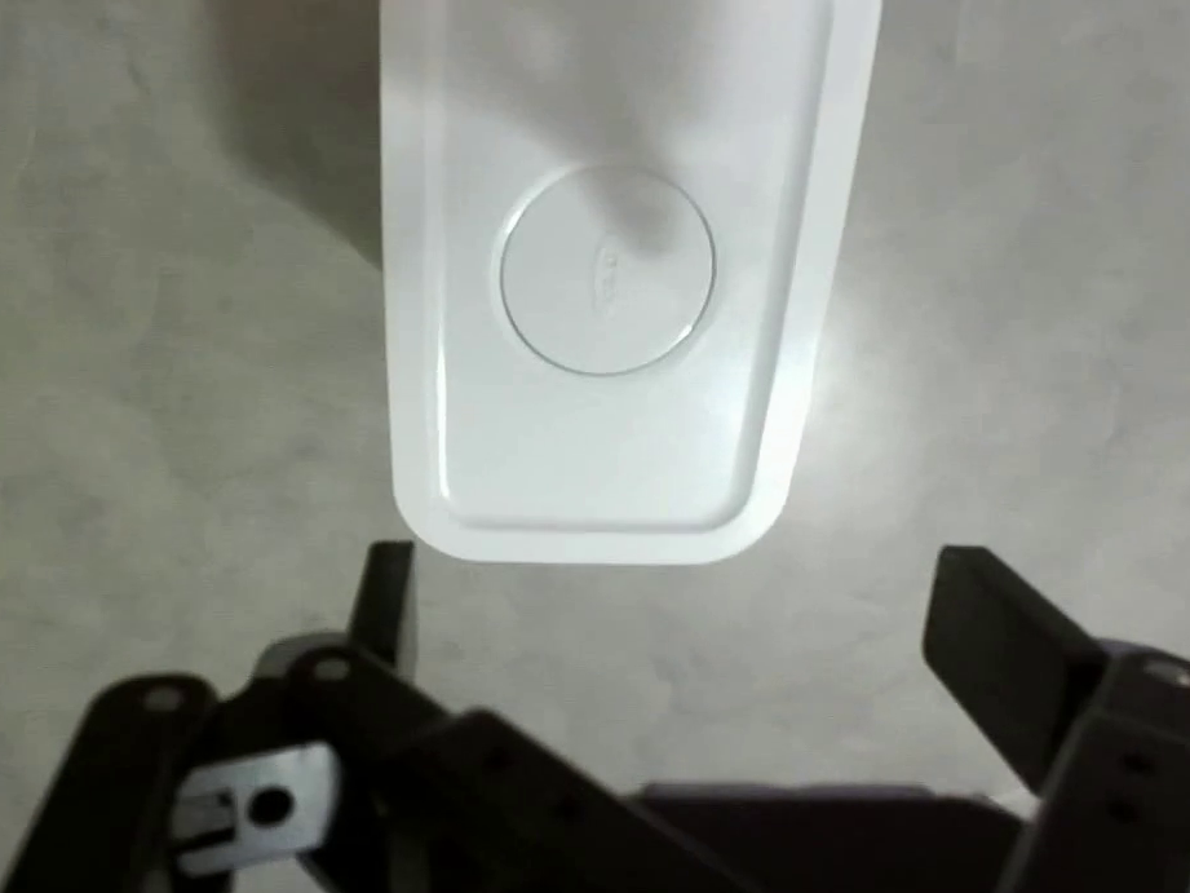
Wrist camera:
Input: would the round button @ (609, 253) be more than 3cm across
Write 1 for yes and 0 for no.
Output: 1
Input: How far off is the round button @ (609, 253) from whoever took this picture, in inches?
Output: 8.7in.
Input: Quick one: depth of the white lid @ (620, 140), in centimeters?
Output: 21.2cm.
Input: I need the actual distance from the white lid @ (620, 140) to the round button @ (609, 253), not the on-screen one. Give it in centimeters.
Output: 2.5cm.
